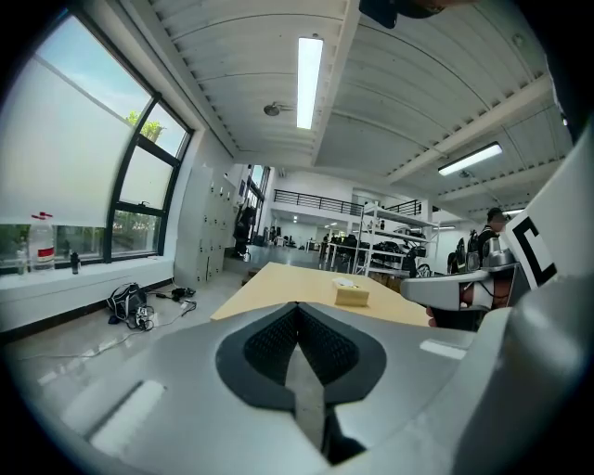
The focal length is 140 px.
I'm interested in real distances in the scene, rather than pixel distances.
### Tell me the distance between the spot at (243, 274) and the spot at (286, 187). Round it.
3.6 meters

### Need depth of the spot at (319, 169) from the camera. Round it.
3.0 meters

### what depth is the spot at (243, 274) at
Round it.
3.0 meters

